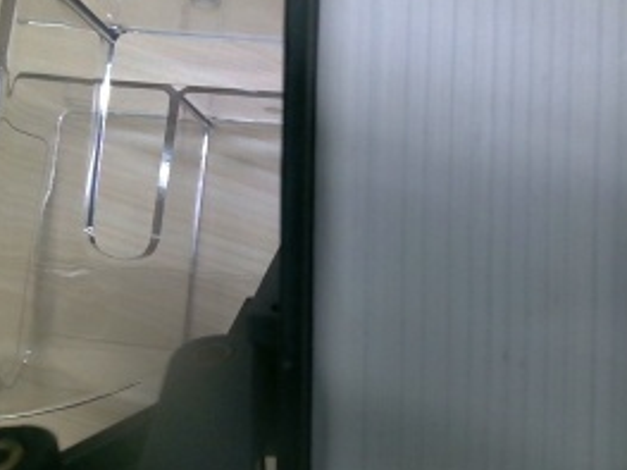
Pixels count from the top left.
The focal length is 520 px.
Comparing the spot at 461,230 and the organizer @ 79,211, the more distant object is the organizer @ 79,211.
In the comparison between the spot at 477,115 and the spot at 41,215, the closer to the camera is the spot at 477,115.
The distance from the camera to the spot at 56,168 is 28.4 cm.
The camera is separated from the spot at 177,60 by 27.8 cm.
Of the pair the spot at 48,201 and the spot at 332,132, the one farther out is the spot at 48,201.
